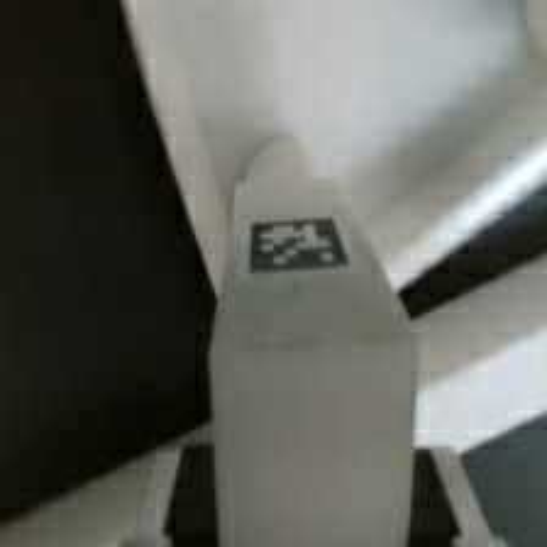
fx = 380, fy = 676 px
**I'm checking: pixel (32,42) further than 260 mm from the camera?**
No.

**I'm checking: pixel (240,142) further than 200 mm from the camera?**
No.

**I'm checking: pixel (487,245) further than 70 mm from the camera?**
Yes.

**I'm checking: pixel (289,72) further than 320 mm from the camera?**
No.

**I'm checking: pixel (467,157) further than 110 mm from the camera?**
Yes.

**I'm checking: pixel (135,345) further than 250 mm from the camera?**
No.

